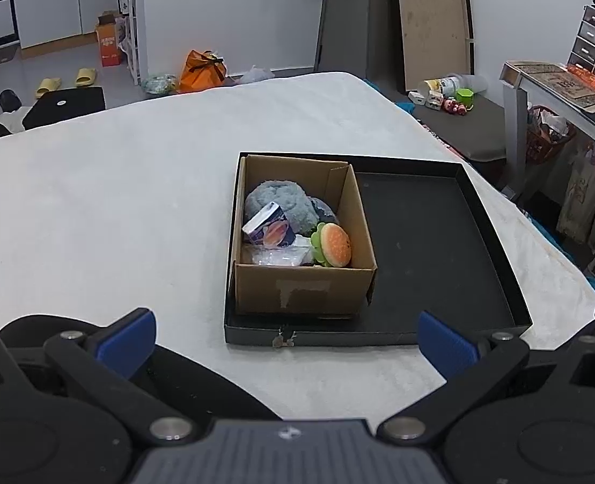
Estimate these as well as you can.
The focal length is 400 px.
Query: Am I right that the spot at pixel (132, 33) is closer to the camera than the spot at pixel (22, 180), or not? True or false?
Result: False.
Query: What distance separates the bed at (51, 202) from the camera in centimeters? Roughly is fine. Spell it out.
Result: Fifty-three centimetres.
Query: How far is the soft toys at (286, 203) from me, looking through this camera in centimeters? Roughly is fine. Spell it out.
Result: Forty-six centimetres.
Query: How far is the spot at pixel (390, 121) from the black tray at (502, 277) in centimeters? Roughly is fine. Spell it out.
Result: Forty-one centimetres.
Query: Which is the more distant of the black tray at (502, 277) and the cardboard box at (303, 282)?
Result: The black tray.
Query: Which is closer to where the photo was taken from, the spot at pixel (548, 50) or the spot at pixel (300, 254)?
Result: The spot at pixel (300, 254).
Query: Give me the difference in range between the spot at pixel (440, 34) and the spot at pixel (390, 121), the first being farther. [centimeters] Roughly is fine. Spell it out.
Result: Twenty-two centimetres.
